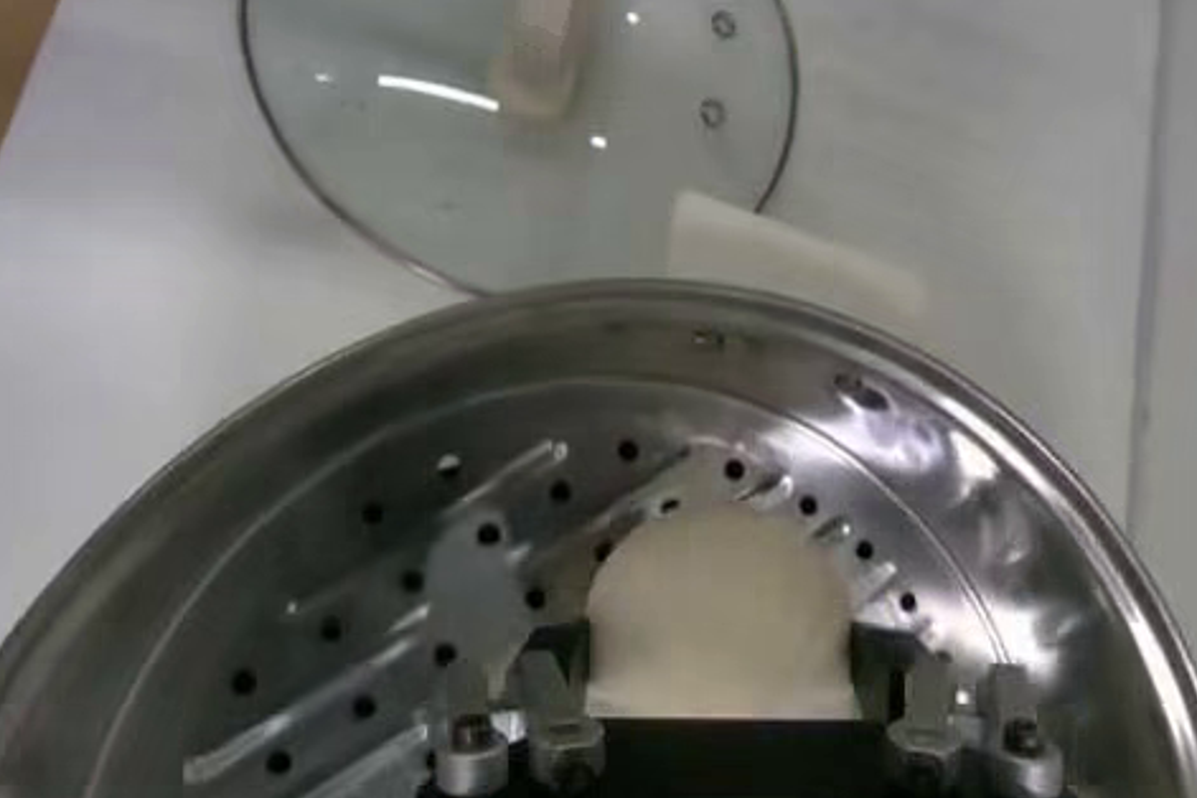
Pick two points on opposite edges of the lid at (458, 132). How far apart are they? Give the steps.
Real size ≈ 25.8 cm
Endpoints: (275, 132), (791, 132)
Apparent size = 791 - 275 = 516 px
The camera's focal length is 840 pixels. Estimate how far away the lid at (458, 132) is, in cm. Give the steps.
Depth = focal length · real size / apparent size = 840 · 25.8 / 516 = 42.0 cm
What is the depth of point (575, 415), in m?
0.253
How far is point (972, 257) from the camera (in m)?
0.477
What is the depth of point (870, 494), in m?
0.264
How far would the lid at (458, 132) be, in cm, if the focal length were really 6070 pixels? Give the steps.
Depth = focal length · real size / apparent size = 6070 · 25.8 / 516 = 303.5 cm
